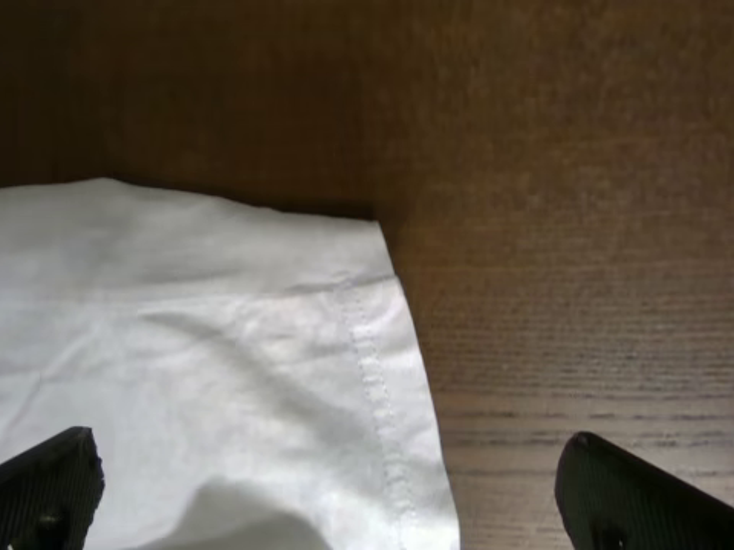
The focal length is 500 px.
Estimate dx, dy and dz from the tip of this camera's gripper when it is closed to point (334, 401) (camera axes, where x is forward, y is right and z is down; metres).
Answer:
(0.072, -0.004, 0.008)

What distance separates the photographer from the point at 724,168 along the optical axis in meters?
0.147

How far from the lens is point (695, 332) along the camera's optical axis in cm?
15.3

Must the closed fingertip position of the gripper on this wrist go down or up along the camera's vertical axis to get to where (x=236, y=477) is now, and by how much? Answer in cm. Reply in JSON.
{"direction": "down", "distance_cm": 3.8}

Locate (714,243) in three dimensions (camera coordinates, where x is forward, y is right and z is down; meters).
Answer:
(0.150, 0.100, -0.009)

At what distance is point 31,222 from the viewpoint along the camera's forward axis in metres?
0.171

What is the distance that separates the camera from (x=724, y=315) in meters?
0.152

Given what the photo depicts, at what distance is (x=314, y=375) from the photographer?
0.547 feet

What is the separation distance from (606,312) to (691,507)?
0.094 m

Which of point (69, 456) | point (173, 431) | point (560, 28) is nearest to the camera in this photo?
point (69, 456)

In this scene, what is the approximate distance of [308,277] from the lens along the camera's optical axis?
162mm

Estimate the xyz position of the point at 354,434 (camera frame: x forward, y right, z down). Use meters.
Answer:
(0.168, -0.005, 0.054)

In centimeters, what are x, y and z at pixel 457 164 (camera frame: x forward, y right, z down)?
(15.4, 2.7, -3.4)

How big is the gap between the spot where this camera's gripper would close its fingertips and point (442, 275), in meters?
0.079

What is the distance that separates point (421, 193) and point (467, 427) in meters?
0.077

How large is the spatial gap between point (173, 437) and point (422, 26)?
0.531 feet

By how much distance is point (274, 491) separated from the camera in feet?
0.571

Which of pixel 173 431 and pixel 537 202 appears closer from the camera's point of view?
pixel 537 202

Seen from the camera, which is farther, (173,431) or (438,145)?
(173,431)

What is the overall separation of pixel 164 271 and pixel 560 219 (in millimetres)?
129

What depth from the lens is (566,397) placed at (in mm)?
159

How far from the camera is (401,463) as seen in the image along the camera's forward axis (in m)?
0.167

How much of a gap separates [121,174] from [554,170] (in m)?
0.141

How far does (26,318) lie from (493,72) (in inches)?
7.17

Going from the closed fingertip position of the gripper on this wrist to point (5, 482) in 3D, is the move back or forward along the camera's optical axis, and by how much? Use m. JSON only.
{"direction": "back", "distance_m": 0.029}

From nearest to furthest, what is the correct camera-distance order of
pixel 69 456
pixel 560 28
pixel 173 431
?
pixel 69 456
pixel 560 28
pixel 173 431

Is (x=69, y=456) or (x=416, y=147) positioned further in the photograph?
(x=416, y=147)
